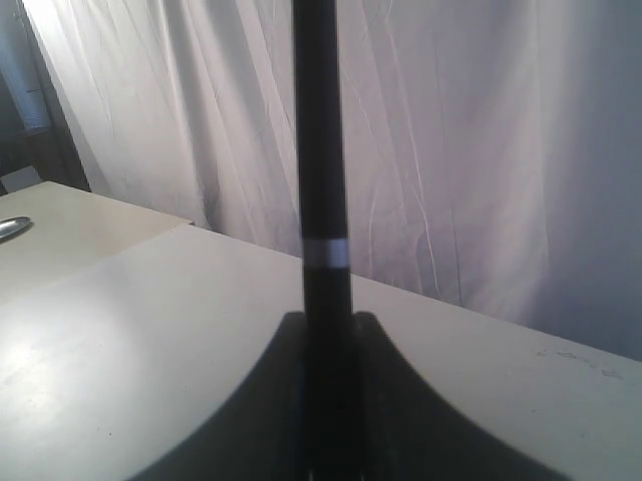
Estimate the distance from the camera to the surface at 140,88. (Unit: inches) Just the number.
57.7

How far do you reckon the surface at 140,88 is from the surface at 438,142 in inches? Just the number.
41.2

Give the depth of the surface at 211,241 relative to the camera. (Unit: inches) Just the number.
45.6

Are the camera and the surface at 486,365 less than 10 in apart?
No

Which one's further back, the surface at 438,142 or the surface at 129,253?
surface at 129,253

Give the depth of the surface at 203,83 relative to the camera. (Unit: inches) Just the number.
47.2

